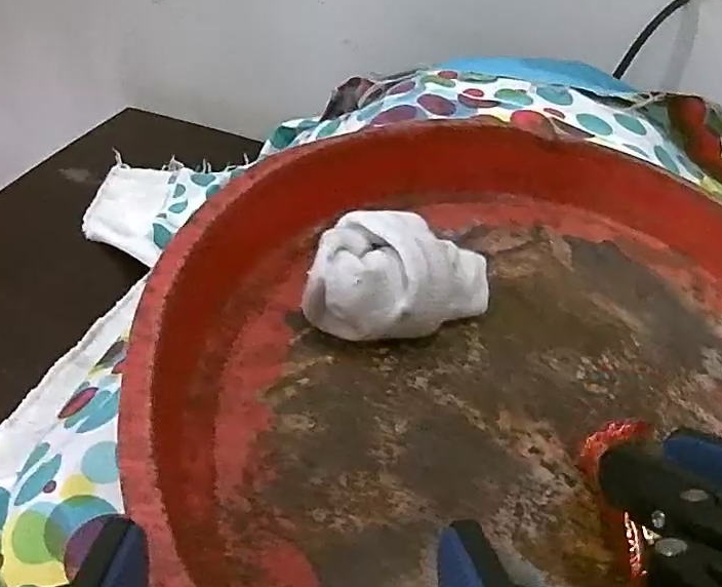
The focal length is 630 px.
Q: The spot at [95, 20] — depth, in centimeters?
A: 62.7 centimeters
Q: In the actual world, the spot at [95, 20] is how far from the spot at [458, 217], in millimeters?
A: 545 millimeters
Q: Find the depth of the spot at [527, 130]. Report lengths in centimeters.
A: 31.4 centimeters
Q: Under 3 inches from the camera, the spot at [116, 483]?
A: no
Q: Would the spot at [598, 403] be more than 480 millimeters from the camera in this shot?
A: no
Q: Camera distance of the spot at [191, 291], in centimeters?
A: 20.8 centimeters
